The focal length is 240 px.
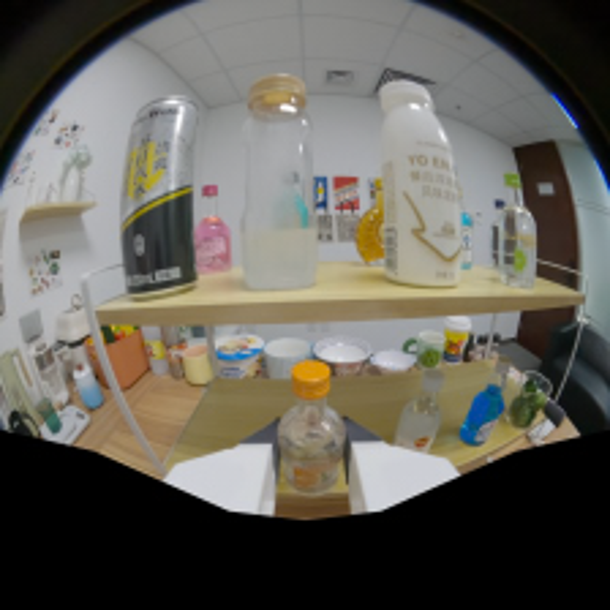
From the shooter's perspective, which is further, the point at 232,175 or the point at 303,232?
the point at 232,175

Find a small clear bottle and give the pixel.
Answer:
[420, 415]

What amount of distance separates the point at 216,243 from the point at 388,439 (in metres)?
0.272

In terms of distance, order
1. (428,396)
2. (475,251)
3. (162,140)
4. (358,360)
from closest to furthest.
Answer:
1. (162,140)
2. (428,396)
3. (358,360)
4. (475,251)

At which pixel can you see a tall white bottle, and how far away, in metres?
(420,183), 0.107 metres

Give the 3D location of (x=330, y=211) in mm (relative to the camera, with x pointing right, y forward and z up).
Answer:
(207, 1810, 774)

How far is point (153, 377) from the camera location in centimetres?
60.2

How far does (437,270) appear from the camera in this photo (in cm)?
11.8

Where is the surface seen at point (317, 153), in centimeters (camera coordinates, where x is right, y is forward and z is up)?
(10.0, 168.1, 127.0)

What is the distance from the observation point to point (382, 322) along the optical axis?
6.751 feet

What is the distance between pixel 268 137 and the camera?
0.106 meters

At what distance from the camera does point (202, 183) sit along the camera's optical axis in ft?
5.721

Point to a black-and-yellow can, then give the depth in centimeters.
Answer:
(159,197), 11.0 centimeters

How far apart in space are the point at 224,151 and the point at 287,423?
222.5 cm

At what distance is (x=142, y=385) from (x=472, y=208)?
8.924ft

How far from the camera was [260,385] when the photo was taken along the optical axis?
328 mm

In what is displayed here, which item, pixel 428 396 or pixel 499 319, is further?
pixel 499 319

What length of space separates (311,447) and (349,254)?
1.910 metres

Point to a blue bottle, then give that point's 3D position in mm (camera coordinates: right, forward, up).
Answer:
(480,412), at (170, 165, -103)

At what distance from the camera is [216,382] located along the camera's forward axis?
1.087ft

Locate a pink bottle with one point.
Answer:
(213, 235)

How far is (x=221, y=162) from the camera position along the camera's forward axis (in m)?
1.695

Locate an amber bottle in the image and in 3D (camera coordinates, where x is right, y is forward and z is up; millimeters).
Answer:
(371, 224), at (67, 224, 83)
